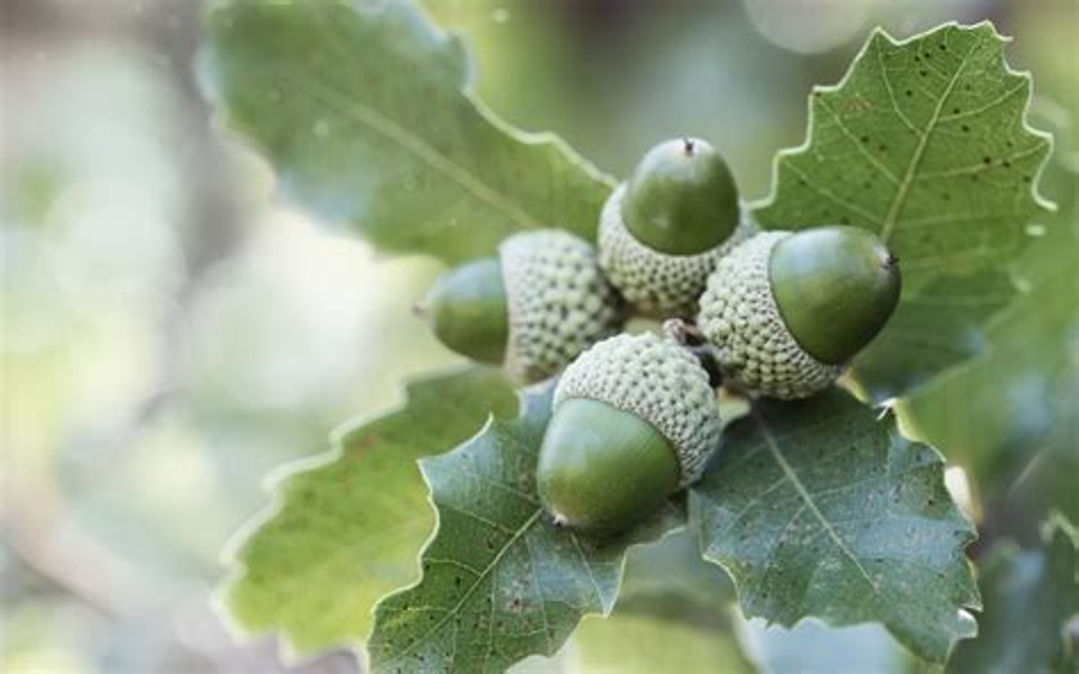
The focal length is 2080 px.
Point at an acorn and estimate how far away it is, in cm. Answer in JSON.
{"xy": [624, 433], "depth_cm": 22.6}
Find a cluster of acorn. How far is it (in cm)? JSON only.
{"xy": [663, 376], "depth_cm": 23.1}
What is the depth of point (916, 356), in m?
0.259
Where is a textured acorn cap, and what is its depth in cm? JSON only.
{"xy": [756, 326], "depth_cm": 23.2}
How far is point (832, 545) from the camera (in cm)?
22.3
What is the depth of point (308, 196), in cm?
28.2
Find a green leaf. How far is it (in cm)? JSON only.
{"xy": [920, 187], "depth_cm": 24.2}
